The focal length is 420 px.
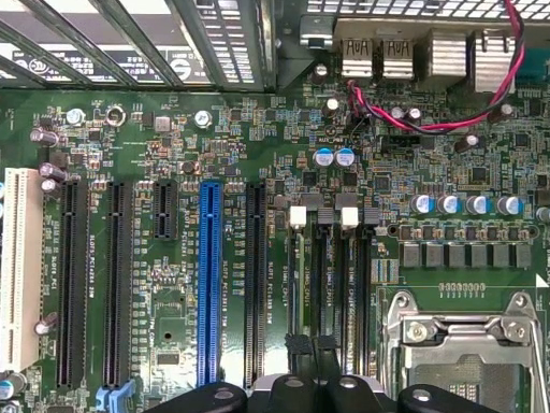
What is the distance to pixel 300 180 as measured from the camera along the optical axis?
7.73 inches

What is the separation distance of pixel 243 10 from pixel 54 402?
0.619 ft

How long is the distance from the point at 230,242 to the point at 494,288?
0.125m

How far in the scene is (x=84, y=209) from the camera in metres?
0.195

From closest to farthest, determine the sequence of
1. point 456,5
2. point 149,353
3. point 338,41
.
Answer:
point 456,5 < point 338,41 < point 149,353

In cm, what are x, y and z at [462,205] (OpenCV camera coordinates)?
(8.8, 0.0, 19.4)

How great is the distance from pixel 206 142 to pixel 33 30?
0.082 m

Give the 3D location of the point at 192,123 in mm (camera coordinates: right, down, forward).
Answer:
(-38, -39, 197)

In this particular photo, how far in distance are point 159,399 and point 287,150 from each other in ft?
0.420

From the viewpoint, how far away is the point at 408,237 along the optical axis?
195 millimetres

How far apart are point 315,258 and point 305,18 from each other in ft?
0.336

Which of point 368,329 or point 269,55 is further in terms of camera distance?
point 368,329

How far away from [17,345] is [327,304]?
134mm

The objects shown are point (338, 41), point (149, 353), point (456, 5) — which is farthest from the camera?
point (149, 353)

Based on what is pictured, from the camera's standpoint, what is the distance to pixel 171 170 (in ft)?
0.647

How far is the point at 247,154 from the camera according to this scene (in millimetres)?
197

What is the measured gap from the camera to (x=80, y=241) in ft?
0.642

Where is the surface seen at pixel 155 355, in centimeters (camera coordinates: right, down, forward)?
(-5.4, 6.8, 19.7)

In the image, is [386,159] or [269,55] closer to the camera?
[269,55]

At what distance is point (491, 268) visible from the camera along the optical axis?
0.640 feet

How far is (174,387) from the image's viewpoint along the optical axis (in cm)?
19.6

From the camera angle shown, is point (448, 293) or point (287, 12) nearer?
point (287, 12)

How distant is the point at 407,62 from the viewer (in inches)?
7.09
